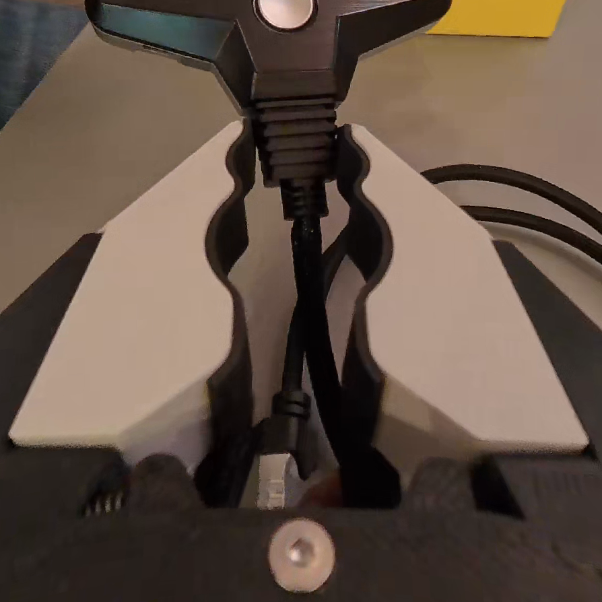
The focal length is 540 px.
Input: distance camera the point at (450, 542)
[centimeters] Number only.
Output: 5.7
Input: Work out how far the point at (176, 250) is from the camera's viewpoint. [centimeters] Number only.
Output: 9.0
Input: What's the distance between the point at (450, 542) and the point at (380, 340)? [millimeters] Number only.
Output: 27
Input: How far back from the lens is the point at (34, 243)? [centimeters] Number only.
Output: 25.6
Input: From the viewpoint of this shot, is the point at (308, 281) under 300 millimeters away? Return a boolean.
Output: true
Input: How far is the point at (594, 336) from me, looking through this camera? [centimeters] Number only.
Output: 7.9
